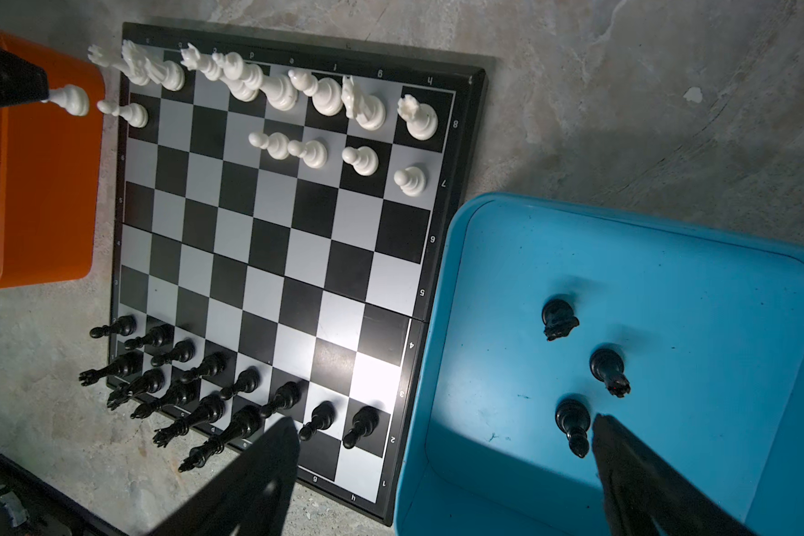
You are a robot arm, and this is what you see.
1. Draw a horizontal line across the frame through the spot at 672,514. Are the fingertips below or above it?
above
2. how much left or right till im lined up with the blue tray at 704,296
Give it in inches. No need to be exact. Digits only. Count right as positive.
6
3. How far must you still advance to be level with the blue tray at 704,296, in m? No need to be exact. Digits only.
0.08
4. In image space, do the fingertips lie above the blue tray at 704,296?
no
